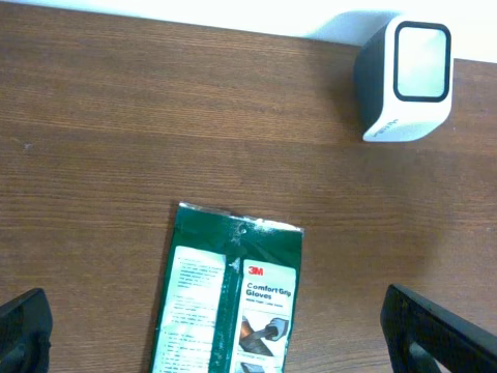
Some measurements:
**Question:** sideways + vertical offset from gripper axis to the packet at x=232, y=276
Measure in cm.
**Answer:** The gripper should go 1.4cm to the right and 15.9cm down.

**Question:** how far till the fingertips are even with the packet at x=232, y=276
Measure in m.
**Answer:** The packet at x=232, y=276: 0.196m.

